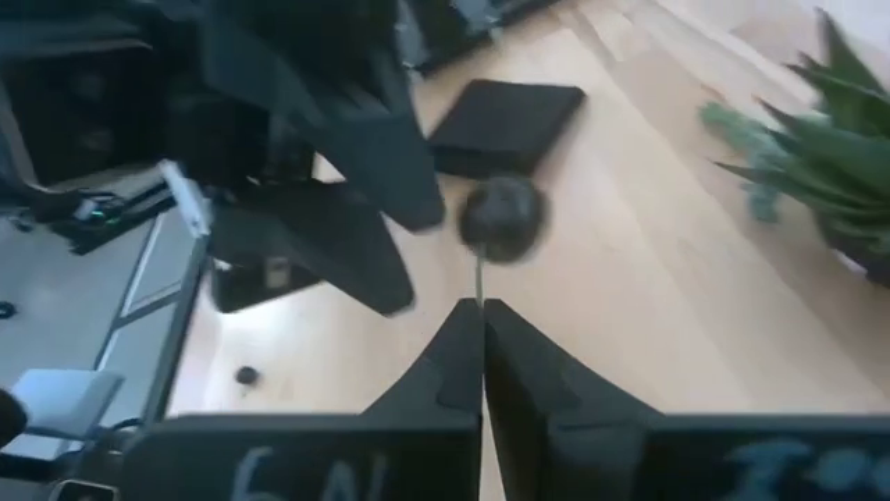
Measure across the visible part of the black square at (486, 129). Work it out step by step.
Actual span: about 10.8 cm
Endpoints: (438, 126), (557, 135)
Apparent span = sqrt((557 - 438)^2 + (135 - 126)^2) = 119 px
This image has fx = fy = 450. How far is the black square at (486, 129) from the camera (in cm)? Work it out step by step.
Distance from the camera = focal length * actual span / apparent span = 450 * 10.8 / 119 = 40.8 cm
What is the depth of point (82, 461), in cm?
35.3
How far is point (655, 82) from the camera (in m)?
0.364
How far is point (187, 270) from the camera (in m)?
0.518
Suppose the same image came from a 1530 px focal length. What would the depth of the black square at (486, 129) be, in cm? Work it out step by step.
Distance from the camera = focal length * actual span / apparent span = 1530 * 10.8 / 119 = 138.9 cm
